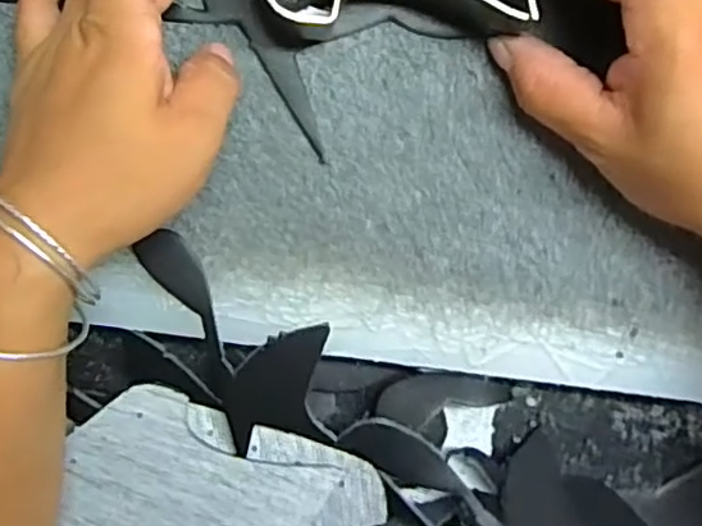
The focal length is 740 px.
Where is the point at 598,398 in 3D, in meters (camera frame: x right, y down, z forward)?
(0.103, 0.056, 0.353)

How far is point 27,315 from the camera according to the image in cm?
23.9

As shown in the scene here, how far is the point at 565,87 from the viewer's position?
279 mm

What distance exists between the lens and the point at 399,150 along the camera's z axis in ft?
1.002

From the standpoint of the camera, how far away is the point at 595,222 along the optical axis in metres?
0.313

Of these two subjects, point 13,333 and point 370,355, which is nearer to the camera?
point 13,333

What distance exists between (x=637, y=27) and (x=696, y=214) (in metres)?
0.068

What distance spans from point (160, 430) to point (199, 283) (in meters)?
0.063

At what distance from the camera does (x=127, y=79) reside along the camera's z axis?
9.35 inches

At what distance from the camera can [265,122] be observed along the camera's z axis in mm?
301

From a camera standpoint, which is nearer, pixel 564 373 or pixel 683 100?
pixel 683 100

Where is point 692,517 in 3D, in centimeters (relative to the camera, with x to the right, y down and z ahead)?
(13.8, 10.4, 35.3)

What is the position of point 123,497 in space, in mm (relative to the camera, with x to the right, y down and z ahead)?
(-98, 100, 315)

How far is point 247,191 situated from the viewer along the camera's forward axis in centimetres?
30.1

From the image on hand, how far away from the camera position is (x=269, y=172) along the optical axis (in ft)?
0.991

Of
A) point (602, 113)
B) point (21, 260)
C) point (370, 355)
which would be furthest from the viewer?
point (370, 355)

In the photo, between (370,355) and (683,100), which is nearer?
(683,100)

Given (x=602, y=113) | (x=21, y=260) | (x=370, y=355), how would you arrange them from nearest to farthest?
(x=21, y=260) < (x=602, y=113) < (x=370, y=355)

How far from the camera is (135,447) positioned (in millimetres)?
306

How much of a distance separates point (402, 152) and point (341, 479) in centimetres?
13.5

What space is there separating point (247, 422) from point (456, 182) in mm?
132

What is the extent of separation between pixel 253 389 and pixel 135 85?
13.8 centimetres

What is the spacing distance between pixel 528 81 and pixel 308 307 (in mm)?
121
